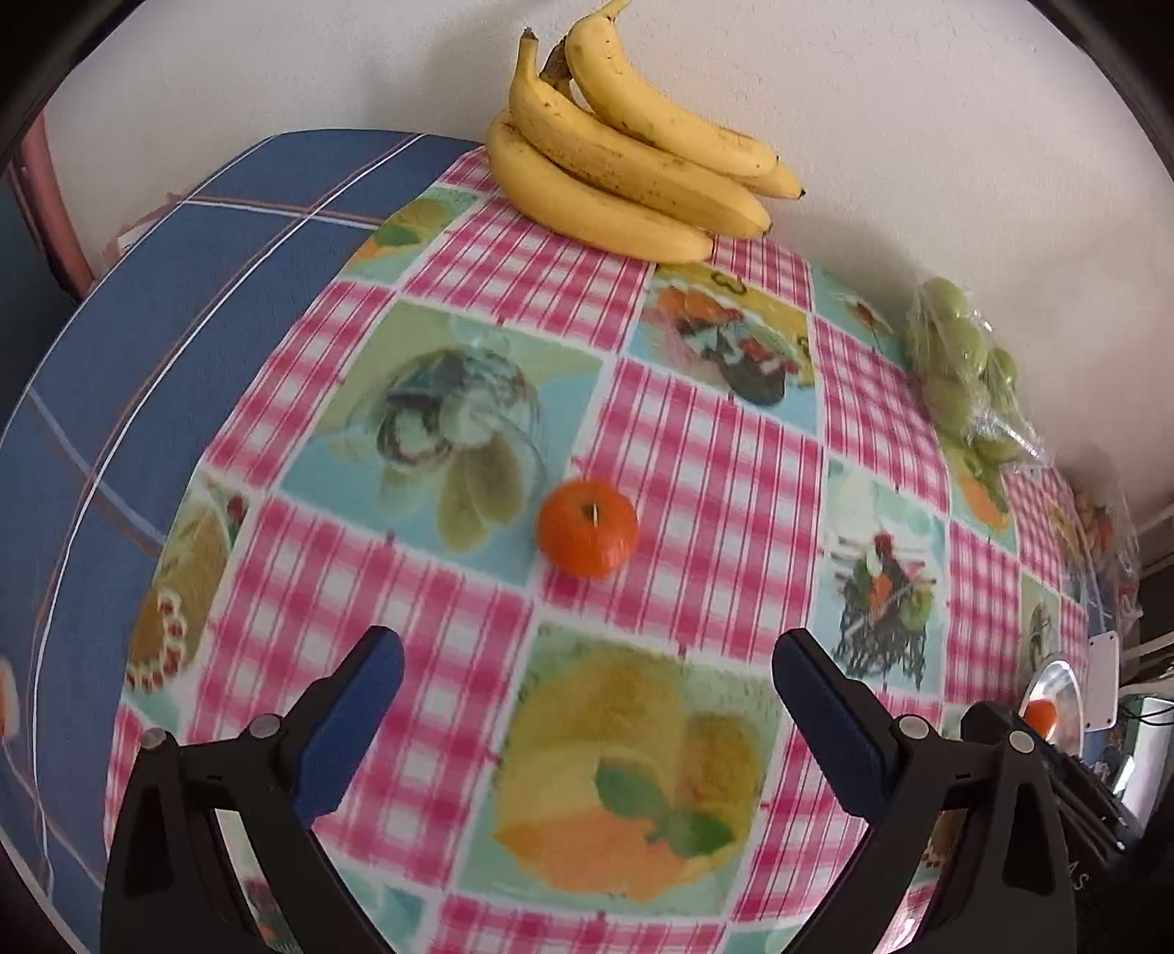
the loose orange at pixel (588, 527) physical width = 3.6 cm.
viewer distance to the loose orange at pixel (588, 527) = 15.3 cm.
